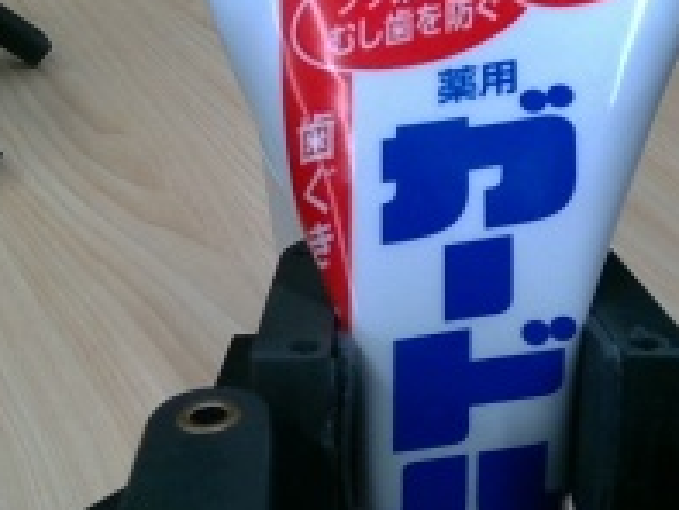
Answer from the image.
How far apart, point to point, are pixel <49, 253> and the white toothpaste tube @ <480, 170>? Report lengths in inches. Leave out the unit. 13.6
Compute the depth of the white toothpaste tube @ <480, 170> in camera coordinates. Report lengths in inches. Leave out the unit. 2.9
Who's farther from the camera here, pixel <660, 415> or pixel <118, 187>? pixel <118, 187>
